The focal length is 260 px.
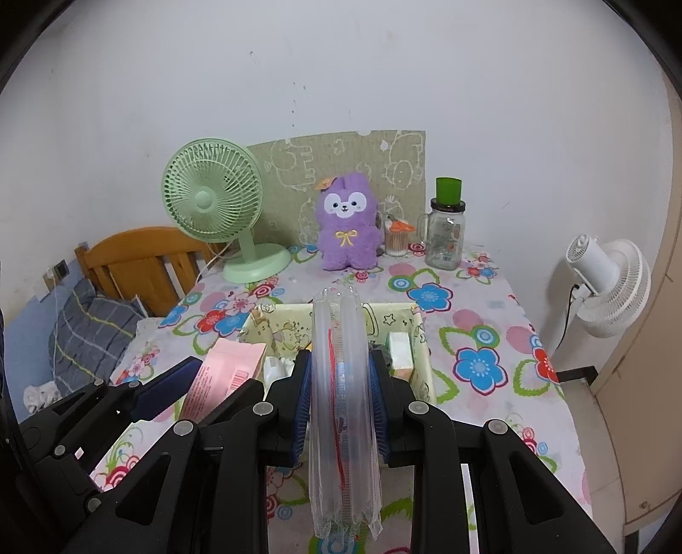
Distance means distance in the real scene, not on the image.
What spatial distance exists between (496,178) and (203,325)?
2.399 ft

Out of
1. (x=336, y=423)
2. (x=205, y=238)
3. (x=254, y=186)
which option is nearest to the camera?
(x=336, y=423)

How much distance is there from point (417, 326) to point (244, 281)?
0.425 meters

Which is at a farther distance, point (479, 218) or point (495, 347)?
point (479, 218)

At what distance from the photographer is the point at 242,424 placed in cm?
6.9

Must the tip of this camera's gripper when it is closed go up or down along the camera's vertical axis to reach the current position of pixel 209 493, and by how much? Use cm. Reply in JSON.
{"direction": "down", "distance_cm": 2.5}

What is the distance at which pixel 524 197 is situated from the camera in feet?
1.716

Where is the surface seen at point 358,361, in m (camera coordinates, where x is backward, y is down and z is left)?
(-0.099, 0.027, -0.007)

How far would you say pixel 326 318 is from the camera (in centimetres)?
10.8

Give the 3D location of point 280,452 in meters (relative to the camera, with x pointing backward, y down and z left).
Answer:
(-0.064, 0.046, 0.017)

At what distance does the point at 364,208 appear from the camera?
0.531 metres

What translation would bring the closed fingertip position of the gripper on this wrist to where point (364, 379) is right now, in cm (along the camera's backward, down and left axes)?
(3.2, -0.3, -0.9)

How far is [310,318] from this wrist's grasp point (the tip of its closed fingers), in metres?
0.179

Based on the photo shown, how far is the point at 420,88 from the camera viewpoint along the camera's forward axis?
43.2 cm

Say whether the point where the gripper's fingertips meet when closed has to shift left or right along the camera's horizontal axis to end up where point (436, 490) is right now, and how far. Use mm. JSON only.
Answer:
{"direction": "right", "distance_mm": 21}

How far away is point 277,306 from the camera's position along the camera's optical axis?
0.308 meters

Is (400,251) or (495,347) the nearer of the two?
(495,347)

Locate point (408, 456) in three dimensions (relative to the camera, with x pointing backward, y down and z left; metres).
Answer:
(-0.064, 0.048, -0.020)

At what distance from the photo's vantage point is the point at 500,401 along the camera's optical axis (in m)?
0.260

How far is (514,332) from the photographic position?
1.149 feet

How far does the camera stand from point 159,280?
2.659 ft

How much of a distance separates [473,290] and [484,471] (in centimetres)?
45.7

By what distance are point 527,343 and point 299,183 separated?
0.593 m

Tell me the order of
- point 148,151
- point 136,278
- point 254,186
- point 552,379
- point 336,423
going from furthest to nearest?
1. point 136,278
2. point 148,151
3. point 254,186
4. point 552,379
5. point 336,423

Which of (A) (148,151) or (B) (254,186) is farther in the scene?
(A) (148,151)

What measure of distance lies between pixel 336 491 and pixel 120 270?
1.186 m

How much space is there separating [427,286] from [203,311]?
0.449 metres
